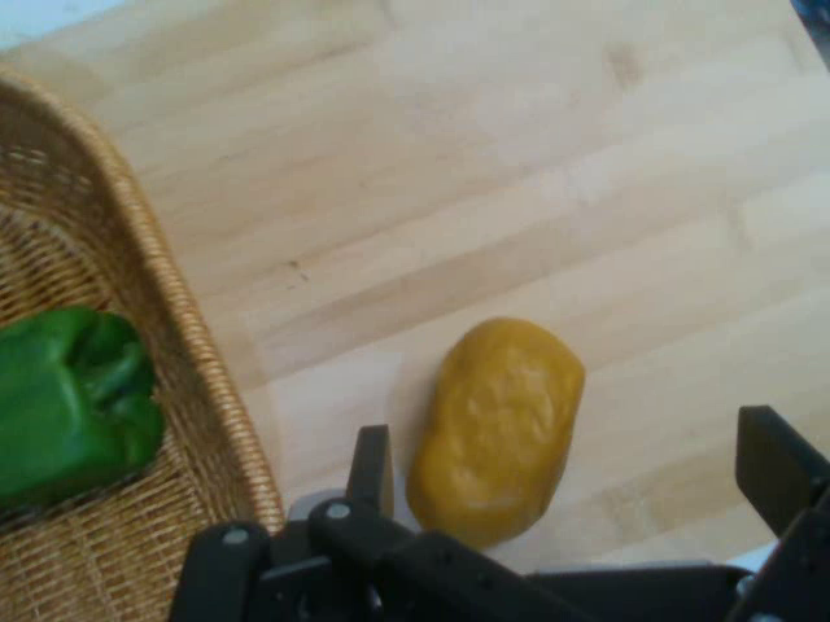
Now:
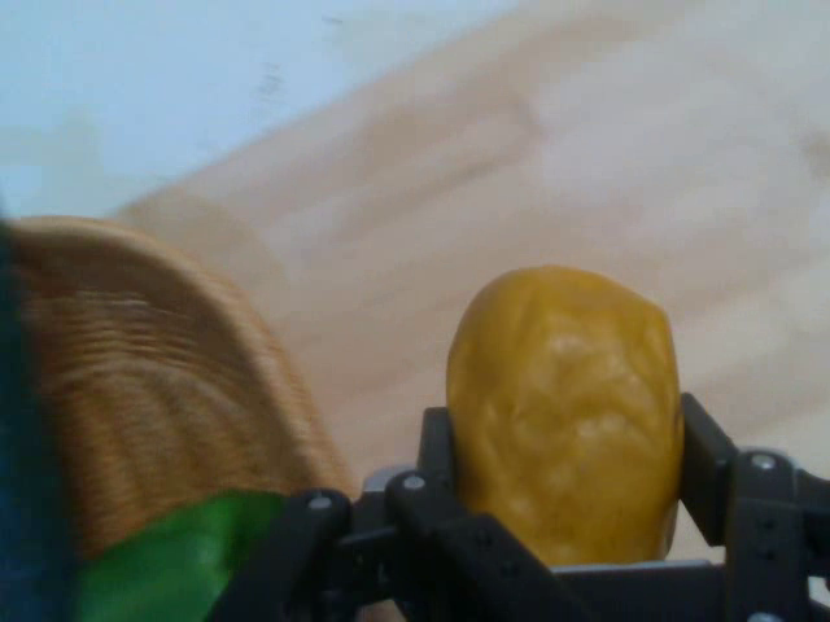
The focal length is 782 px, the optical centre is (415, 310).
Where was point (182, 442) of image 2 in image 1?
[26, 277]
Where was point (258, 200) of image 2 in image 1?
[113, 56]
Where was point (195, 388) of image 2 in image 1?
[41, 228]
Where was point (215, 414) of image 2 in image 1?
[61, 253]
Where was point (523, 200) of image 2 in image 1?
[366, 80]
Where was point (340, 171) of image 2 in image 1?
[196, 36]
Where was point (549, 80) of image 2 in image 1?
out of view
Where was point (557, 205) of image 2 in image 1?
[395, 88]
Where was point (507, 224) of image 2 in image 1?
[351, 101]
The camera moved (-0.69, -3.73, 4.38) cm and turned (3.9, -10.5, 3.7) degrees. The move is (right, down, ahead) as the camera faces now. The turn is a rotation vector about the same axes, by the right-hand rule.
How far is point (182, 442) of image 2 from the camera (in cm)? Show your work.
Same point in image 1: (26, 277)
Lens distortion: small
Without the rotation = (26, 277) rotated by (-3.9, 10.5, -3.7) degrees = (192, 350)
Shift in y = 350 - 442 = -92 px
Pixels from centre = 350 - 310 = 40 px
Depth = (focal length * move down - pixels from centre * move ahead) / shift = (782 * (-3.73) - 40 * 4.38) / (-92) = (-2916.86 - 175.2) / (-92) = -3092.06 / (-92) = 33.6 cm
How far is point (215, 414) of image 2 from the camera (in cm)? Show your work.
Same point in image 1: (61, 253)
Lens distortion: small
Without the rotation = (61, 253) rotated by (-3.9, 10.5, -3.7) degrees = (221, 325)
Shift in y = 325 - 414 = -89 px
Pixels from centre = 325 - 310 = 15 px
Depth = (focal length * move down - pixels from centre * move ahead) / shift = (782 * (-3.73) - 15 * 4.38) / (-89) = (-2916.86 - 65.7) / (-89) = -2982.56 / (-89) = 33.5 cm
